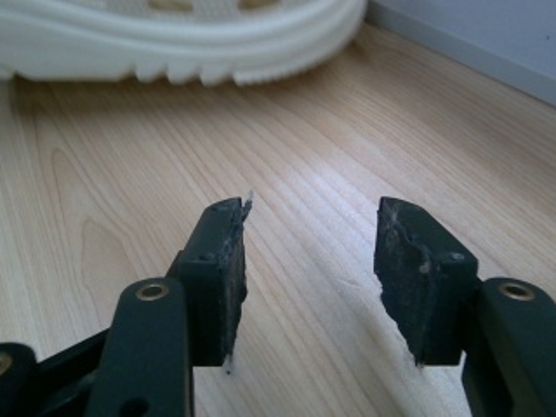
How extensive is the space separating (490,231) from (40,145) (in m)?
0.236

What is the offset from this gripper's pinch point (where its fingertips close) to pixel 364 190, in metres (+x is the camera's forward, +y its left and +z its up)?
(0.050, -0.027, 0.014)

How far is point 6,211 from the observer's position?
19.9 cm

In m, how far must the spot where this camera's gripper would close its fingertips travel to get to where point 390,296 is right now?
0.030

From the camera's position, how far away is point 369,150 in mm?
172

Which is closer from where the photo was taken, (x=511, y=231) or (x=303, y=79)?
(x=511, y=231)

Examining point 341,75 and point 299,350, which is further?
point 341,75

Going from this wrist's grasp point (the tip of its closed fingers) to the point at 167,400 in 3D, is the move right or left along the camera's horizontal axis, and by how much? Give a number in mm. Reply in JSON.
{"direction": "left", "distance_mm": 24}

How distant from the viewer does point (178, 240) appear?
169 millimetres

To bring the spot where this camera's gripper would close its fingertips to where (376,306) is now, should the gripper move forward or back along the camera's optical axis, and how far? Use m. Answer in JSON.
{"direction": "forward", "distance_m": 0.027}

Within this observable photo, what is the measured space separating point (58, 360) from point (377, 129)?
15.4 centimetres

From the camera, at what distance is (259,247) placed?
16.0 centimetres

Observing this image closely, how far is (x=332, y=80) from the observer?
0.646ft

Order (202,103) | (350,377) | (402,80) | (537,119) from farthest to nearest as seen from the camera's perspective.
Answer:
1. (202,103)
2. (402,80)
3. (537,119)
4. (350,377)

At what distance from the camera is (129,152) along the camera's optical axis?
20.1 centimetres

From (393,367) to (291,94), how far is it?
5.42 inches

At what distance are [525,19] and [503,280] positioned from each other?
168 millimetres

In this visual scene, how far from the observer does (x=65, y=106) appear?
23.1 cm

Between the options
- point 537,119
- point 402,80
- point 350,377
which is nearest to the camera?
point 350,377

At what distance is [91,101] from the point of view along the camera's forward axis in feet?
0.750

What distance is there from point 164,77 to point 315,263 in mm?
150

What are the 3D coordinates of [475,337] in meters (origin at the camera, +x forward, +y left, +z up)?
(0.070, -0.037, -0.024)

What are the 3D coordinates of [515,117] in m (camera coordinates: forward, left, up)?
(0.165, -0.105, 0.040)

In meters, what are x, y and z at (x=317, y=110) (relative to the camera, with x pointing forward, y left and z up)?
(0.189, -0.020, 0.049)

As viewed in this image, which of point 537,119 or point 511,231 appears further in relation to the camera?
point 537,119

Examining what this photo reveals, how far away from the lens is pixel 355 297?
142 mm

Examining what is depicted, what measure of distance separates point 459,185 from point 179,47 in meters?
0.152
